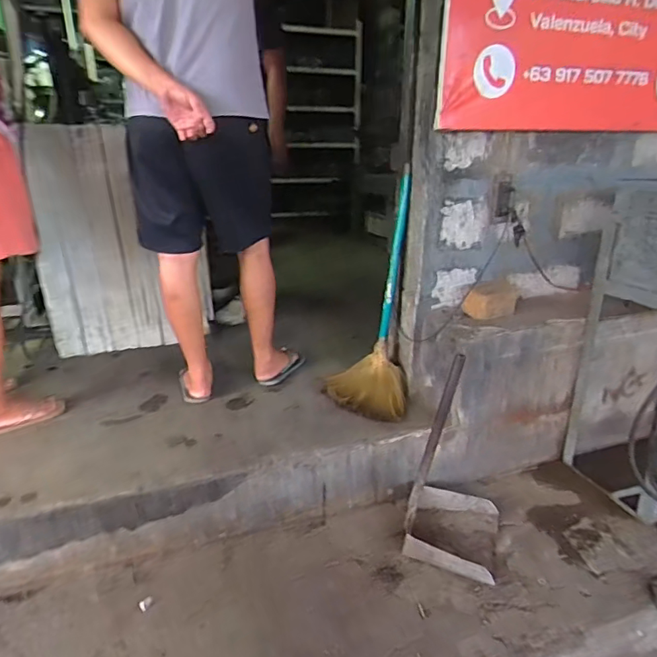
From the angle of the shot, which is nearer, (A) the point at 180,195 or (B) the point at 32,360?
(A) the point at 180,195

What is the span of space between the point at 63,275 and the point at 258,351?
839mm

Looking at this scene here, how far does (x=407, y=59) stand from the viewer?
147.2cm

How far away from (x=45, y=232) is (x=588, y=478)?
211.8cm

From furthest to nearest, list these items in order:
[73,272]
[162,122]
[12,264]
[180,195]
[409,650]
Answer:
[12,264] > [73,272] > [180,195] > [162,122] > [409,650]

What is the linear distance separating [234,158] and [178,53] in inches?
11.23

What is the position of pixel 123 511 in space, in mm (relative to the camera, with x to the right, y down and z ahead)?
(-519, 463, 1245)

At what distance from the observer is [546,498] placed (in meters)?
1.59

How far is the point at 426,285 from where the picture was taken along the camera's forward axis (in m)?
1.60

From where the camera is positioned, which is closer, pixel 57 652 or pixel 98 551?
pixel 57 652

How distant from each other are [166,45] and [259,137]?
1.045 feet

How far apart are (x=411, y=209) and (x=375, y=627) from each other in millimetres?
1155

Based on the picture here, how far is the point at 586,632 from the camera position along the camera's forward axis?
1141mm

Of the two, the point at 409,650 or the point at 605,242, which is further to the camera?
the point at 605,242

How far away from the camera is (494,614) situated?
1.16 meters

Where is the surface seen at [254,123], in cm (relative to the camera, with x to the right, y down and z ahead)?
(-20.7, -57.1, 136.6)

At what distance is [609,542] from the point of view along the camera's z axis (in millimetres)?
1378

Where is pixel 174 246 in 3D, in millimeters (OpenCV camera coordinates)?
(-460, -246, 1469)

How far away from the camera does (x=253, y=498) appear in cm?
138.4

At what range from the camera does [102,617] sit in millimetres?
1163

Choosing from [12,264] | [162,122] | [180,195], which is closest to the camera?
[162,122]

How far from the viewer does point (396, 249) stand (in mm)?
1688

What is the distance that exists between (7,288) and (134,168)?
1.21m
